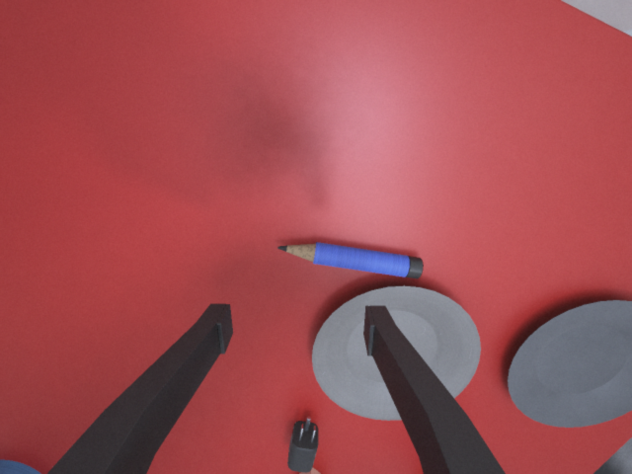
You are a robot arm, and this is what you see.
Prompt: Of the two, point (495, 197) and the plug at (303, 446), which one is farther back?
(A) the plug at (303, 446)
(B) point (495, 197)
Response: A

Prompt: Can you tell how far the plate at (421, 325) is from the camera?
(A) 25.1 inches
(B) 5.4 inches
(C) 11.7 inches
Response: C

Prompt: If you measured straight from the plate at (421, 325) to the marker at (358, 259) with a ruler, what would you get?
(A) 2.6 inches
(B) 1.7 inches
(C) 3.9 inches
Response: C

Prompt: What's the depth of the marker at (358, 259) in this frame?
(A) 10.2 inches
(B) 15.0 inches
Response: A

Prompt: Estimate depth: point (388, 428).
(A) 3.8 inches
(B) 26.1 inches
(C) 7.3 inches
(D) 13.8 inches
Response: D

